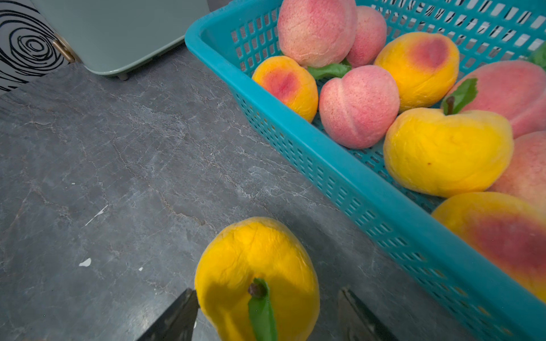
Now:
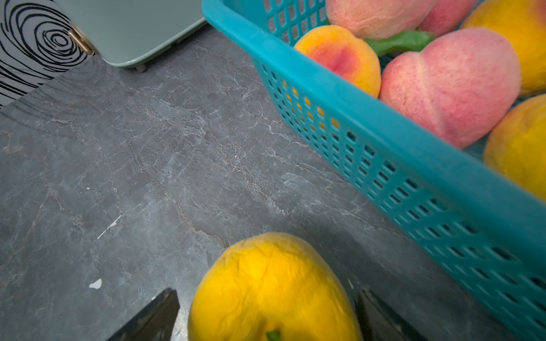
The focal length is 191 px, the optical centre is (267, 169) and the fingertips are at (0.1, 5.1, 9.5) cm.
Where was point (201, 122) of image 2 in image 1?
[181, 126]
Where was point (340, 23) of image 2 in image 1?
[288, 55]
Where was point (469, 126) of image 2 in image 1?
[369, 129]
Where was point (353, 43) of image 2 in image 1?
[296, 70]
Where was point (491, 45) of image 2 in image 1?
[379, 77]
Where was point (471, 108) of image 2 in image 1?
[369, 117]
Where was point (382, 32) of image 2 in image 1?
[318, 63]
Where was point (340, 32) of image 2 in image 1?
[287, 62]
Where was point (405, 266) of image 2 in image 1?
[335, 228]
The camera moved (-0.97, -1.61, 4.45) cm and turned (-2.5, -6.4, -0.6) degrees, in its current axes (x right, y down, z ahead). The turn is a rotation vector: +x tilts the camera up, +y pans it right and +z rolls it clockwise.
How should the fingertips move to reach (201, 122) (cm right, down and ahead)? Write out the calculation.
Same point in image 1: (181, 126)
Lens distortion: small
With the camera's turn undone = (181, 126) rotated by (2.5, 6.4, 0.6) degrees = (205, 118)
Disparity in x = 205 - 201 = 4 px, too small to triangulate
Estimated depth: about 22.0 cm
Right of the camera: about -7.6 cm
Down from the camera: about -5.0 cm
Offset = (right, down, depth) - fingertips = (-7.6, -5.0, 22.0) - (0.1, 5.1, 9.5) = (-7.7, -10.1, 12.5) cm
Would closing now pinch that exact spot? no
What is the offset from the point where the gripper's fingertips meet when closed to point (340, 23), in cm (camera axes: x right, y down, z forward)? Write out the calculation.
Same point in image 1: (288, 55)
Lens distortion: small
With the camera's turn undone = (288, 55) rotated by (2.5, 6.4, 0.6) degrees = (312, 41)
Disparity in x = 312 - 340 = -28 px
Pixels from centre = 312 - 267 = 45 px
Depth = (focal length * move right - pixels from centre * move ahead) / disparity = (191 * (-0.97) - 45 * 4.45) / (-28) = (-185.27 - 200.25) / (-28) = -385.52 / (-28) = 13.8 cm
Right of the camera: about 5.3 cm
Down from the camera: about -9.9 cm
Offset = (right, down, depth) - fingertips = (5.3, -9.9, 13.8) - (0.1, 5.1, 9.5) = (5.2, -15.0, 4.3) cm
Would closing now pinch that exact spot? no
